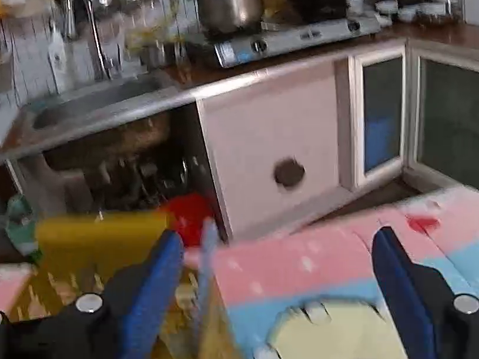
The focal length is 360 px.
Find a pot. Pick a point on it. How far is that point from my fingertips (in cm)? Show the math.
Where the fingertips would meet: at (278, 236), depth: about 12.9 cm
Pot: at (229, 6), depth: about 119.6 cm
Forward = object depth - fingertip depth = 119.6 - 12.9 = 106.7 cm
Right of the fingertips: about -16.0 cm
Down from the fingertips: about -48.7 cm
Distance = sqrt(forward^2 + right^2 + down^2) = sqrt(106.7^2 + (-16.0)^2 + (-48.7)^2) = 118.4 cm
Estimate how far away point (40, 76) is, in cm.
126.0
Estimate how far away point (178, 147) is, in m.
1.414
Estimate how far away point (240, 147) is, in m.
1.230
